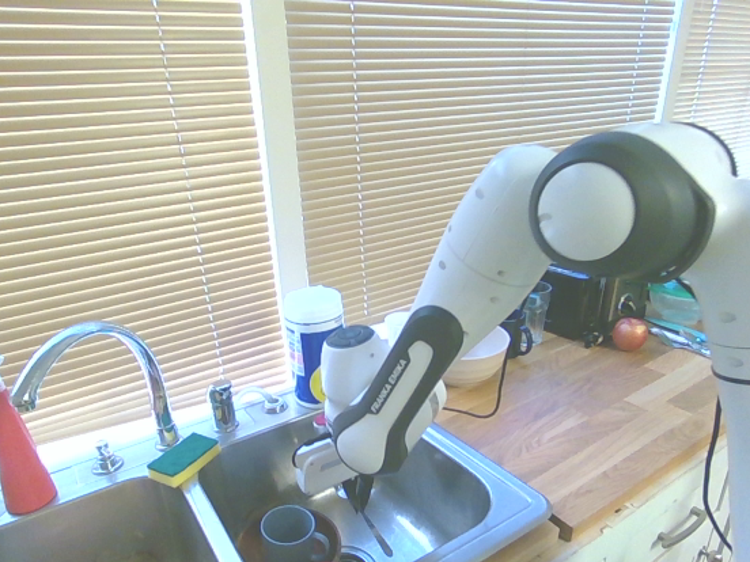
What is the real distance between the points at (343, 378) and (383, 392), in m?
0.135
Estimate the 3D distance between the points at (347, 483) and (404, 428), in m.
0.292
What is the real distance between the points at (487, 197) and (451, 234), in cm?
5.6
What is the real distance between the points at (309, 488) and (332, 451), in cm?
6.8
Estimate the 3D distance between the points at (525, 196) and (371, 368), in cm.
32.4
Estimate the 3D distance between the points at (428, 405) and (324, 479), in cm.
23.0
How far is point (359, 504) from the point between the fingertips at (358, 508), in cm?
2.6
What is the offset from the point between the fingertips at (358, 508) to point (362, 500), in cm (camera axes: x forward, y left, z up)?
-2.3, -0.6, 2.1
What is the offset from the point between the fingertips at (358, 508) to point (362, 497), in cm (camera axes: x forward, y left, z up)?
-2.6, -0.6, 2.7
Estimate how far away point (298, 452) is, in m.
0.787
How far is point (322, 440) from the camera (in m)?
0.796
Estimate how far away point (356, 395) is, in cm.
73.6
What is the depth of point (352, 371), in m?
0.718
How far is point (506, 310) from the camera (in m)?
0.550
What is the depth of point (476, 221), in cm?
50.6
